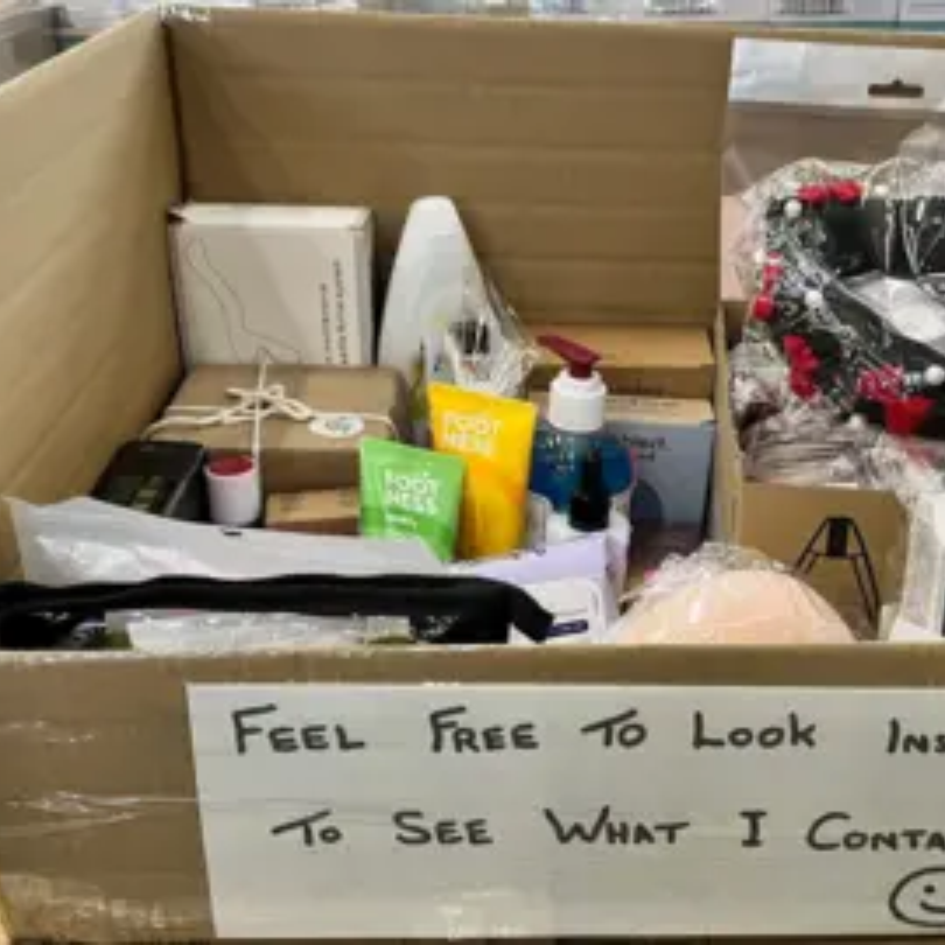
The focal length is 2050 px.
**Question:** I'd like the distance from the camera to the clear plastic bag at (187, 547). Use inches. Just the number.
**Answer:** 37.4

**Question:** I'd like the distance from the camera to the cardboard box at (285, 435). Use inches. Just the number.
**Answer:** 44.5

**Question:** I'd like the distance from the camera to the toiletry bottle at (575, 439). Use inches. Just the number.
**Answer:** 45.0

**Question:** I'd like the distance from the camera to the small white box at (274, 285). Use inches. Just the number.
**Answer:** 47.2

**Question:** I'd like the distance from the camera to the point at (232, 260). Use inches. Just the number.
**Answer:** 47.2

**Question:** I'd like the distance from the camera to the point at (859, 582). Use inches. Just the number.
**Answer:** 40.6

